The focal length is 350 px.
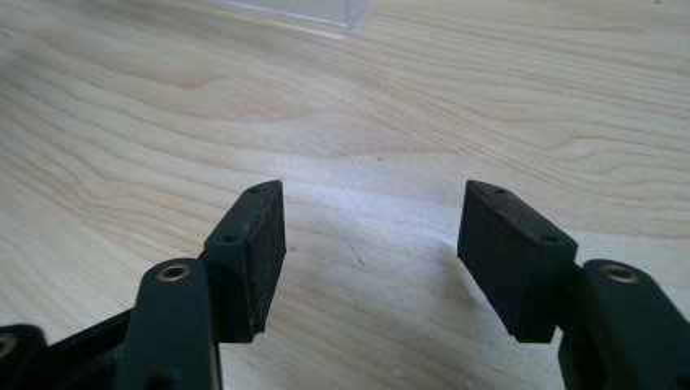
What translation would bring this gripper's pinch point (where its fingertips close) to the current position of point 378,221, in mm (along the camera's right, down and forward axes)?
(4, 6, 12)

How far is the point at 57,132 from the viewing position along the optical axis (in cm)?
15.5

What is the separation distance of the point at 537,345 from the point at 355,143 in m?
0.090

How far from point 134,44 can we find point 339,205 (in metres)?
0.144

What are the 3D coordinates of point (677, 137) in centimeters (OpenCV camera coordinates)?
(12.4, -2.1, 12.9)

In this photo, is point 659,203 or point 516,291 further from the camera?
point 659,203

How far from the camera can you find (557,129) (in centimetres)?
13.4

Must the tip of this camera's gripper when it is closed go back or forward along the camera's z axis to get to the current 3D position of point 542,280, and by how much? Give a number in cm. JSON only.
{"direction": "back", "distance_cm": 4.3}

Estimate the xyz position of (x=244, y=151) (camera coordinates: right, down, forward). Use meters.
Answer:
(-0.038, -0.017, 0.141)

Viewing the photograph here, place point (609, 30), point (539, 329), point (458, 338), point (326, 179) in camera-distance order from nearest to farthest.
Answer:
1. point (539, 329)
2. point (458, 338)
3. point (326, 179)
4. point (609, 30)

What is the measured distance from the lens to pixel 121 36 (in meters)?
0.184

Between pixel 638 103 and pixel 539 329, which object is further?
pixel 638 103

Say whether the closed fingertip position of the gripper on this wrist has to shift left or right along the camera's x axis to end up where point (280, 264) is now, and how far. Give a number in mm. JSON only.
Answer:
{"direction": "left", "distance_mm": 28}

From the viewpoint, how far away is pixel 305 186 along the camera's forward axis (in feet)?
0.430

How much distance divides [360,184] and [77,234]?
0.107 m

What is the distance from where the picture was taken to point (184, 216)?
0.129 meters

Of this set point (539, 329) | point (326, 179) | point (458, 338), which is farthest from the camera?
point (326, 179)

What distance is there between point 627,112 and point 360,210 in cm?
11.2

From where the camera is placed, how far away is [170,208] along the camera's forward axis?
13.1 cm

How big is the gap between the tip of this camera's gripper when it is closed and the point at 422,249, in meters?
0.024

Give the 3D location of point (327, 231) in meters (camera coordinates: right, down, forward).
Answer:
(-0.004, 0.013, 0.122)

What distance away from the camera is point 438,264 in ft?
0.371

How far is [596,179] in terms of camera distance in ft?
0.404

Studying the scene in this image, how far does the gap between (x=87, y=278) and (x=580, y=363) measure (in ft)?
0.470

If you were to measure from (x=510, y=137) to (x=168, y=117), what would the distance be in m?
0.142

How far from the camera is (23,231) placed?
0.132 metres

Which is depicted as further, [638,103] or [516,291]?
[638,103]
